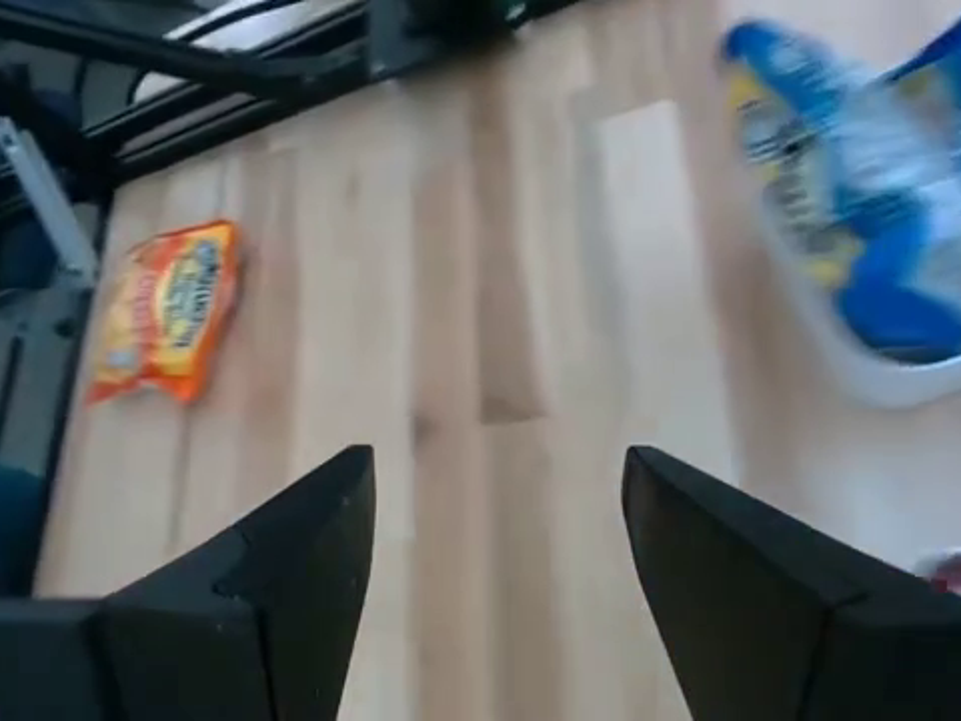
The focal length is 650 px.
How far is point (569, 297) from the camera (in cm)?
36.8
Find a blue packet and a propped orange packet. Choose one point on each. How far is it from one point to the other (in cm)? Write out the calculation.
Blue packet: at (871, 197), depth ~ 20.6 cm
Propped orange packet: at (175, 297), depth ~ 47.2 cm
Difference in the image plane ~ 33.4 cm
Depth difference = 47.2 - 20.6 = 26.6 cm
Distance = sqrt(difference in the image plane**2 + depth difference**2) = sqrt(33.4**2 + 26.6**2) = 42.7 cm
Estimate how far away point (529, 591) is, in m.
0.32
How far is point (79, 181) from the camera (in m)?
0.59
